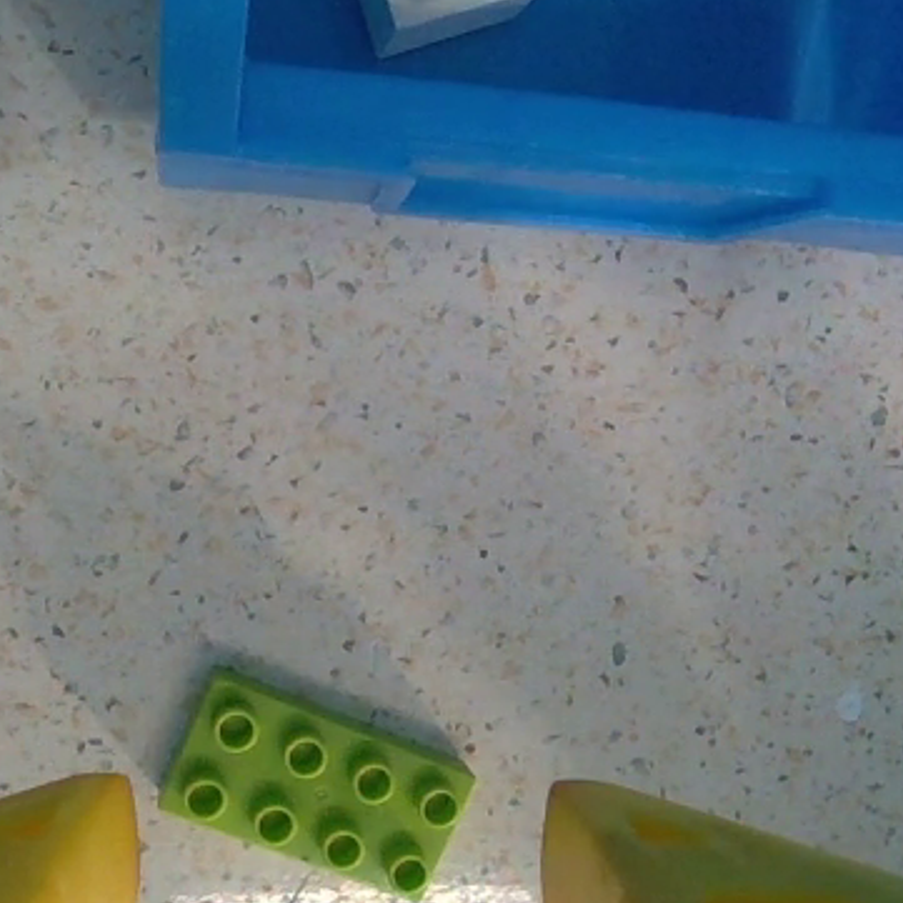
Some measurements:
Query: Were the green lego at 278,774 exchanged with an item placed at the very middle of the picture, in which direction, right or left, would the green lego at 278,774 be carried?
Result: right
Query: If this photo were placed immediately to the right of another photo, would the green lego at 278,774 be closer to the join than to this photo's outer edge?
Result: yes
